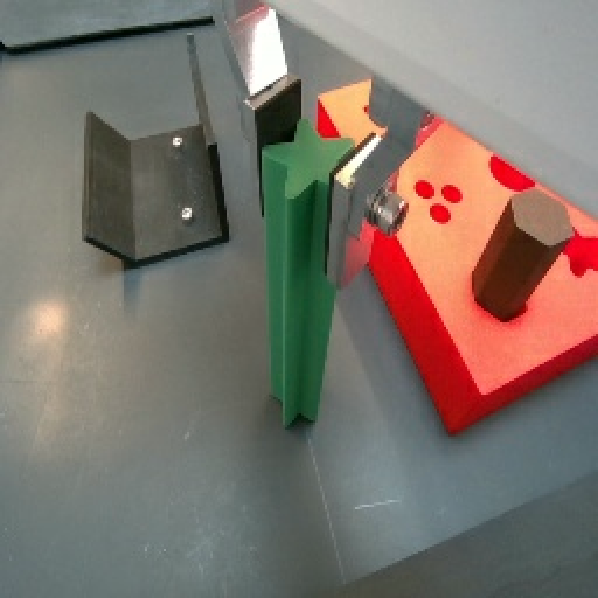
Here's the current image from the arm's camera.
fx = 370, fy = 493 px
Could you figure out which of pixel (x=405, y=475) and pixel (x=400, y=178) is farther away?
Pixel (x=400, y=178), it's more distant.

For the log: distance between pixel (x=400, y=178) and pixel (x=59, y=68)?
About 15.9 inches apart.

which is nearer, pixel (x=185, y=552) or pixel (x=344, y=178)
Pixel (x=344, y=178), I think.

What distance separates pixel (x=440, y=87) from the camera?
It's about 2.7 inches away.

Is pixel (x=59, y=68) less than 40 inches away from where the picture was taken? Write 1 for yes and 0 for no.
1

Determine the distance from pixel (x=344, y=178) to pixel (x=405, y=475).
It comes to 6.6 inches.

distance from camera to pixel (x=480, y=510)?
Roughly 8.6 inches from the viewpoint.

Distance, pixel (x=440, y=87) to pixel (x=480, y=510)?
Just about 8.5 inches.

